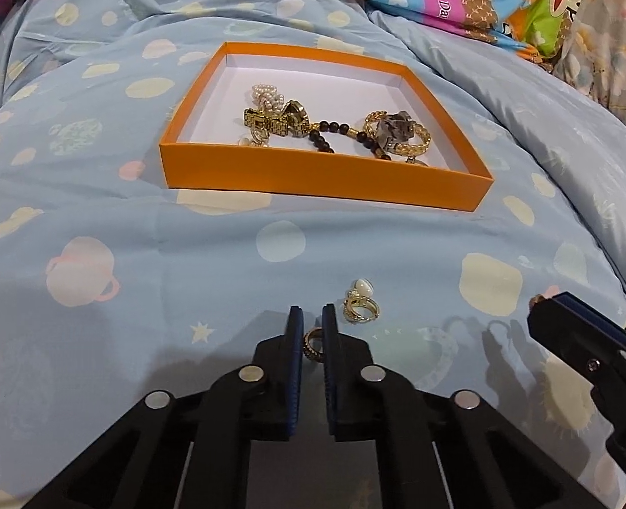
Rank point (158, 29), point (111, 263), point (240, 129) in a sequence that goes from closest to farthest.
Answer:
1. point (111, 263)
2. point (240, 129)
3. point (158, 29)

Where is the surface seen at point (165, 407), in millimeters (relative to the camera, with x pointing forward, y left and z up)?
(65, 37, -39)

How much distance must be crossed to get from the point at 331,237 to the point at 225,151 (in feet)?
0.231

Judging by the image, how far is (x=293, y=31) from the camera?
0.327 m

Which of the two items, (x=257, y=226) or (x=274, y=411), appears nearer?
(x=274, y=411)

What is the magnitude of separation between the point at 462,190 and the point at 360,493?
0.583 feet

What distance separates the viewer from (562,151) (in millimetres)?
248

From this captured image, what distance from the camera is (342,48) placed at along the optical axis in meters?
0.325

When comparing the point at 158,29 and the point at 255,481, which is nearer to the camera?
the point at 255,481

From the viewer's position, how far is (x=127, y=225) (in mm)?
142

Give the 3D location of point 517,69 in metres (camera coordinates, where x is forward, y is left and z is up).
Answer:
(0.482, -0.468, 0.408)

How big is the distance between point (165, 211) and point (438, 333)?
154 millimetres

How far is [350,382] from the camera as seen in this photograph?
0.081m

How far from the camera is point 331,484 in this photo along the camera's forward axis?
0.092 meters

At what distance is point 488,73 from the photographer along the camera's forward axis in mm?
355

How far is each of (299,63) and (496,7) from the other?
69.3 cm

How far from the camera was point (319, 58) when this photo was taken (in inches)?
10.96

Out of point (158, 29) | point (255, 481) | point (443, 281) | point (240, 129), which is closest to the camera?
point (255, 481)

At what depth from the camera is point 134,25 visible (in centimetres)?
34.1

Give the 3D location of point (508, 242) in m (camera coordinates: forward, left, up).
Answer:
(0.179, -0.134, 0.006)

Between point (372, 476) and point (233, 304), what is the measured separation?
0.308ft

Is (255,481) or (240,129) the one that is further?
(240,129)

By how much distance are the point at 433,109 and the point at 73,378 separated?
321 millimetres
